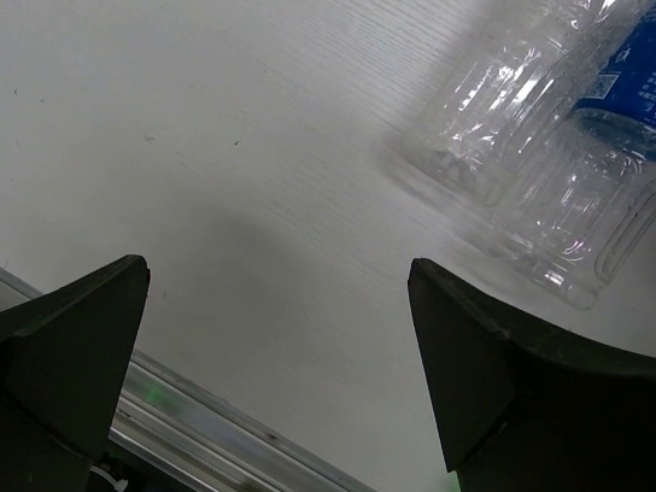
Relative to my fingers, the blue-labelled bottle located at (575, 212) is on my right.
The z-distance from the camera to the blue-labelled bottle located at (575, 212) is 29.0 cm.
